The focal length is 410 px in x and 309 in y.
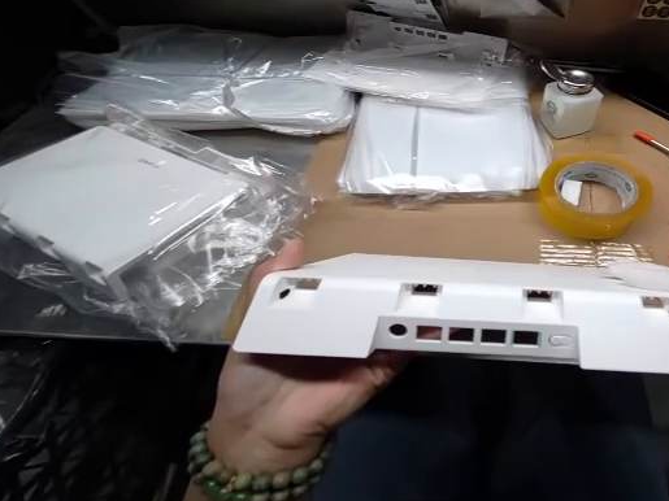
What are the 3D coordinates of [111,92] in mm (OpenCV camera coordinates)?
(-247, -247, 565)

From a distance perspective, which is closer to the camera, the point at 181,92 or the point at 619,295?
the point at 619,295

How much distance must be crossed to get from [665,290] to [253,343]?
0.214 meters

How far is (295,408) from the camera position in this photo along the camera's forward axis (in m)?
0.247

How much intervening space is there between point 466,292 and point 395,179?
0.248 metres

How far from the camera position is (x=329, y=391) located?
0.809 ft

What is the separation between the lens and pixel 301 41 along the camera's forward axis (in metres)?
0.552

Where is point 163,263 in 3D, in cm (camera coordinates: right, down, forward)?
(-13.6, 0.8, 45.6)

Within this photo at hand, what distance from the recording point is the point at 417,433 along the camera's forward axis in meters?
0.553

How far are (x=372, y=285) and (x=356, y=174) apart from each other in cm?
24.9

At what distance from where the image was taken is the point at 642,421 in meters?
0.419

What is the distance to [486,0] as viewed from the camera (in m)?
0.407

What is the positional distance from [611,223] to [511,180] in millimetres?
119

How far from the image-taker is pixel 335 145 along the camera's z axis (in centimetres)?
50.5

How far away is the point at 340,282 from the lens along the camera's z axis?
0.791 ft

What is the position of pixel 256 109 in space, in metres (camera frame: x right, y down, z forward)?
(-0.091, -0.213, 0.506)

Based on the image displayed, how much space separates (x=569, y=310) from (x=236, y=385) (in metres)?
0.168

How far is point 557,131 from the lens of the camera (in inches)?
16.27

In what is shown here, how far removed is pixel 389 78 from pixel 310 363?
1.369 feet
